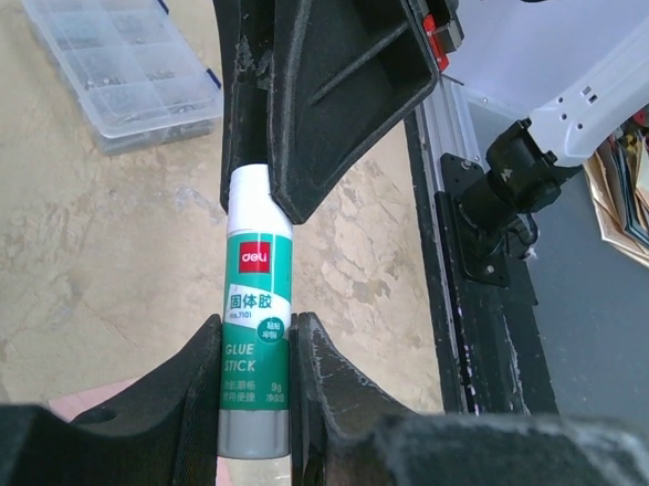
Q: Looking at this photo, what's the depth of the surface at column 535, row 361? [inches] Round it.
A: About 22 in from the camera.
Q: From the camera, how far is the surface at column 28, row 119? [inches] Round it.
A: It's roughly 17 in from the lens.
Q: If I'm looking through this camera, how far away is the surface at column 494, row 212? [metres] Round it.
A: Looks like 0.60 m.
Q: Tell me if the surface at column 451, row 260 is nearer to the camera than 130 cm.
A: yes
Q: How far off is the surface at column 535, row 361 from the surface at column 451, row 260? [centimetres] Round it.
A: Estimated: 15 cm.
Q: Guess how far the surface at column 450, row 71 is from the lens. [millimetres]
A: Roughly 807 mm from the viewpoint.
